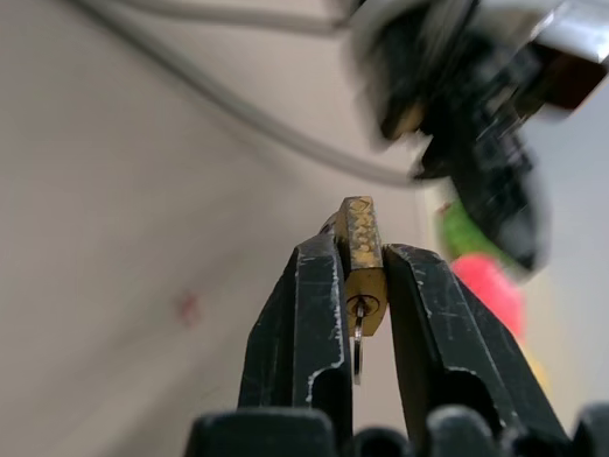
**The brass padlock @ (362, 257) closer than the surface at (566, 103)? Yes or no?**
Yes

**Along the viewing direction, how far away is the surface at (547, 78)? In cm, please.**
About 19.3 cm

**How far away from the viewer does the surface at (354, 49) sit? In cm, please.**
About 20.4 cm

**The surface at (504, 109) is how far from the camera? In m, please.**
About 0.172 m

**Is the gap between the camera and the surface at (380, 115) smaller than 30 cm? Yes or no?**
Yes

